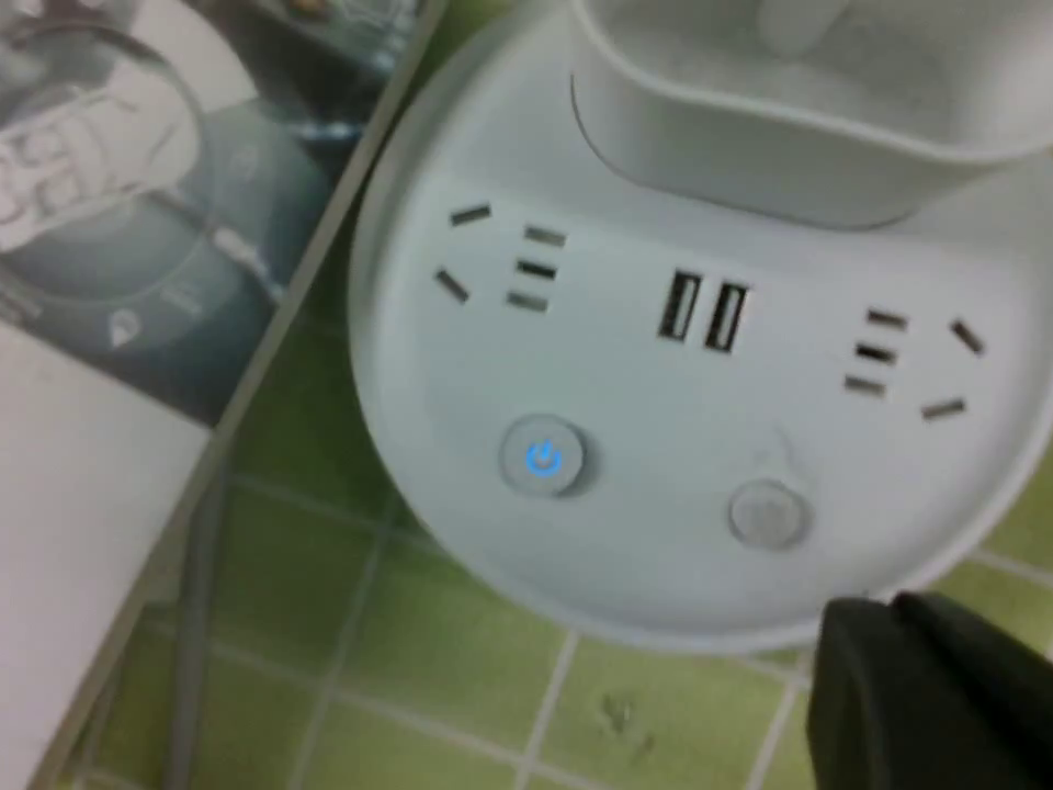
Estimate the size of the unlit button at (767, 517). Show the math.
True size ≈ 1.6 cm
Edge pixels: (731, 497), (802, 536)
Apparent size = √((802 − 731)² + (536 − 497)²) = 81 px
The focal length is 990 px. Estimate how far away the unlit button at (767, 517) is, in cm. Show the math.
Distance from the camera = focal length × true size ÷ apparent size = 990 × 1.6 ÷ 81 = 19.6 cm
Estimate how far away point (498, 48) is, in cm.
19.1
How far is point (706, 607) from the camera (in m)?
0.195
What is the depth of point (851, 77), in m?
0.185
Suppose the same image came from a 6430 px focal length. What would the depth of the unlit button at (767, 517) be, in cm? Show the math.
Distance from the camera = focal length × true size ÷ apparent size = 6430 × 1.6 ÷ 81 = 127.0 cm
